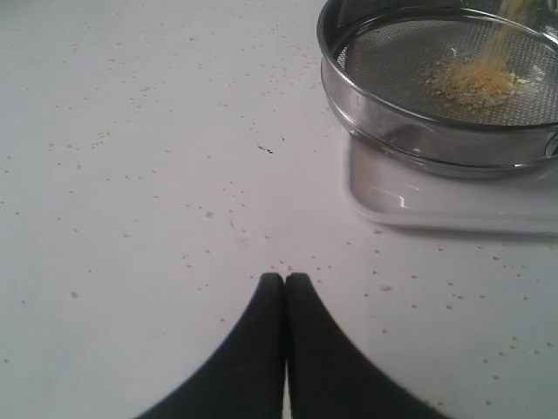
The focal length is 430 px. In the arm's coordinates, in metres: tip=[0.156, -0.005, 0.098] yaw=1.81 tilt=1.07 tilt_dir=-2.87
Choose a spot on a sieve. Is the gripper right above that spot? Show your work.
Sieve: at (410, 131)
Going straight down, the gripper lands at: (292, 412)
Error right in the picture ≈ 0.073 m
Error up in the picture ≈ 0.139 m
Picture right, in the arm's axes = (cos(yaw), sin(yaw)) = (cos(1.81), sin(1.81)) = (-0.237, 0.972)
Picture up, in the arm's axes = (-sin(yaw), cos(yaw)) = (-0.972, -0.237)
Move = error right × picture right + error up × picture up = 0.073 × (-0.237, 0.972) + 0.139 × (-0.972, -0.237) = (-0.152, 0.038) m
New position = tip + move = (0.156, -0.005) + (-0.152, 0.038) = (0.004, 0.033) m
Distance to move = √((-0.152)² + 0.038²) = 0.157 m
Lined up (within 0.02 m)? 0.157 ≥ 0.02, so no
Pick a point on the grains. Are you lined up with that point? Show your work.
Grains: at (475, 83)
Going straight down, the gripper lands at: (292, 412)
Error right in the picture ≈ 0.132 m
Error up in the picture ≈ 0.199 m
Picture right, in the arm's axes = (cos(yaw), sin(yaw)) = (cos(1.81), sin(1.81)) = (-0.237, 0.972)
Picture up, in the arm's axes = (-sin(yaw), cos(yaw)) = (-0.972, -0.237)
Move = error right × picture right + error up × picture up = 0.132 × (-0.237, 0.972) + 0.199 × (-0.972, -0.237) = (-0.225, 0.081) m
New position = tip + move = (0.156, -0.005) + (-0.225, 0.081) = (-0.069, 0.076) m
Distance to move = √((-0.225)² + 0.081²) = 0.239 m
Lined up (within 0.02 m)? 0.239 ≥ 0.02, so no
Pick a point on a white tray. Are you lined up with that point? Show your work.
White tray: at (436, 209)
Going straight down, the gripper lands at: (292, 412)
Error right in the picture ≈ 0.093 m
Error up in the picture ≈ 0.114 m
Picture right, in the arm's axes = (cos(yaw), sin(yaw)) = (cos(1.81), sin(1.81)) = (-0.237, 0.972)
Picture up, in the arm's axes = (-sin(yaw), cos(yaw)) = (-0.972, -0.237)
Move = error right × picture right + error up × picture up = 0.093 × (-0.237, 0.972) + 0.114 × (-0.972, -0.237) = (-0.133, 0.063) m
New position = tip + move = (0.156, -0.005) + (-0.133, 0.063) = (0.023, 0.058) m
Distance to move = √((-0.133)² + 0.063²) = 0.147 m
Lined up (within 0.02 m)? 0.147 ≥ 0.02, so no
